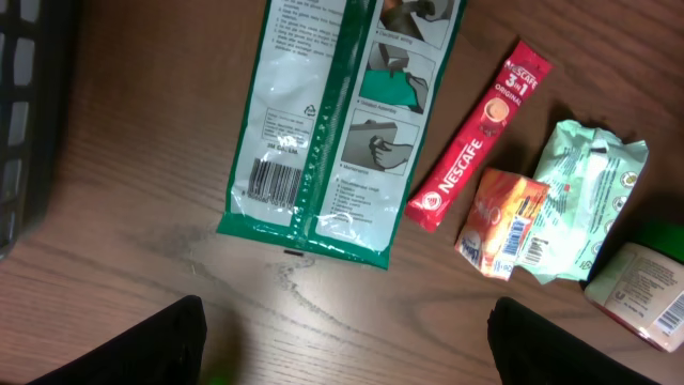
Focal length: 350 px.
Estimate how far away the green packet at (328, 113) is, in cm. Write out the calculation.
True size ~ 13.1 cm
Edges: (248, 96), (423, 134)
Size in the image = sqrt((423 - 248)**2 + (134 - 96)**2) = 179 px
Depth = focal length * true size / size in the image = 350 * 13.1 / 179 = 25.6 cm
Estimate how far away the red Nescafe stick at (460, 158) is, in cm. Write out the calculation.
True size ~ 15.4 cm
Edges: (416, 221), (536, 54)
Size in the image = sqrt((536 - 416)**2 + (221 - 54)**2) = 206 px
Depth = focal length * true size / size in the image = 350 * 15.4 / 206 = 26.2 cm
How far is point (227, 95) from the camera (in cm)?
25.7
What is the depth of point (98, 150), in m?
0.260
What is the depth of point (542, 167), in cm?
26.6
